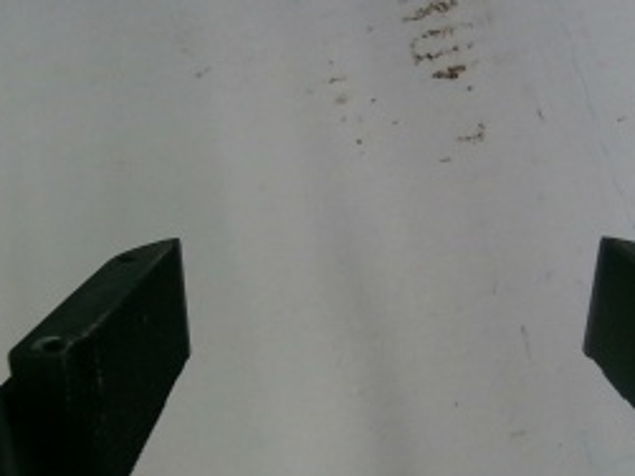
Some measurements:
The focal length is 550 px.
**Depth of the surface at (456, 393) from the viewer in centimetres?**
23.8

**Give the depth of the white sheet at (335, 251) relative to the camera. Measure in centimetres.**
24.9

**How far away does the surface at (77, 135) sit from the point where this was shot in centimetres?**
26.1

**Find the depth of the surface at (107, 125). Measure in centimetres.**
26.2

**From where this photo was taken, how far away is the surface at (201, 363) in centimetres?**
24.3

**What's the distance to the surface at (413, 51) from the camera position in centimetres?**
26.4

